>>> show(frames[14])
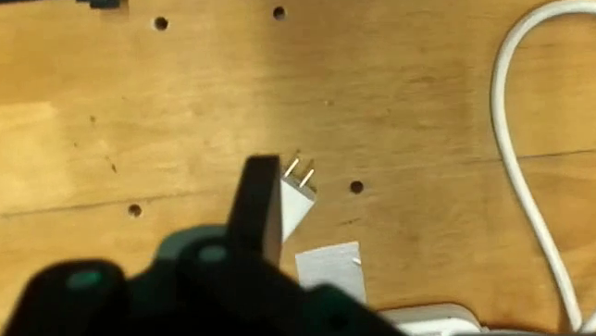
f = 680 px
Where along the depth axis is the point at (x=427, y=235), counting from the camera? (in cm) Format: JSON {"value_cm": 48.7}
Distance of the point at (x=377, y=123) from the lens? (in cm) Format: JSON {"value_cm": 47.1}
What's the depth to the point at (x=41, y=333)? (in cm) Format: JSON {"value_cm": 9.4}
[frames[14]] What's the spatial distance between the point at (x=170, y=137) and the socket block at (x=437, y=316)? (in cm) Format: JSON {"value_cm": 22.7}
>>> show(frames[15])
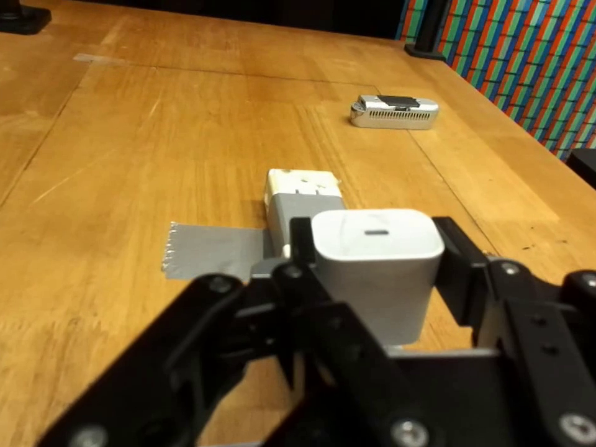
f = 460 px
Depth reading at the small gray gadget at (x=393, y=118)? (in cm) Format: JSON {"value_cm": 43.4}
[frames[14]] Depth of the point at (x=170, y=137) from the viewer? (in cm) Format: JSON {"value_cm": 48.5}
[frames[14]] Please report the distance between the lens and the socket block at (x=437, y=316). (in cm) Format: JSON {"value_cm": 47.9}
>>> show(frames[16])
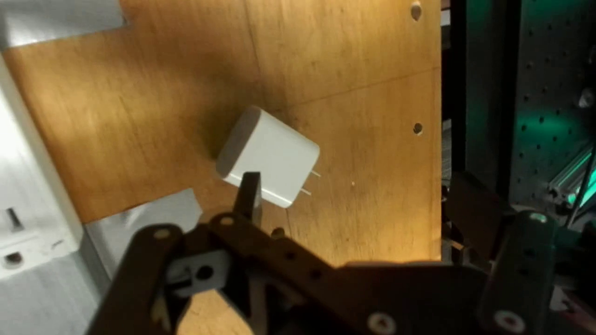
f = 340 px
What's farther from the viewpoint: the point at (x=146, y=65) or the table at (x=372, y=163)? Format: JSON {"value": "table at (x=372, y=163)"}
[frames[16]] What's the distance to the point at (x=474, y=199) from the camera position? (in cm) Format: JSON {"value_cm": 14.1}
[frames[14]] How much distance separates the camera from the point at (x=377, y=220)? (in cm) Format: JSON {"value_cm": 48.8}
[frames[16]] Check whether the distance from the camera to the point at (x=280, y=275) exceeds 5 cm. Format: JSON {"value": true}
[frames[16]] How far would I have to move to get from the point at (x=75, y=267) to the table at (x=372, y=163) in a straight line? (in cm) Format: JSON {"value_cm": 18.7}
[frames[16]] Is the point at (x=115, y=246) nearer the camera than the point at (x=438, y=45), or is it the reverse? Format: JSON {"value": "point at (x=115, y=246)"}
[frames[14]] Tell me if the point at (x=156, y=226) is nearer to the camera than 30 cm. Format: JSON {"value": false}
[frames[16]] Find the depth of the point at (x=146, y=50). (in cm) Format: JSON {"value_cm": 16.5}
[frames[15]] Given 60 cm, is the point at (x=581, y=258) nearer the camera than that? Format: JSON {"value": true}
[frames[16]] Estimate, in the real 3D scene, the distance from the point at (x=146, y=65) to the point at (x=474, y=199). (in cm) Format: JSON {"value_cm": 16.1}
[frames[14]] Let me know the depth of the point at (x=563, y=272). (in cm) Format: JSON {"value_cm": 47.4}
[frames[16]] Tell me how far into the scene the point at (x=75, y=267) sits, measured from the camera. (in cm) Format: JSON {"value_cm": 14.7}
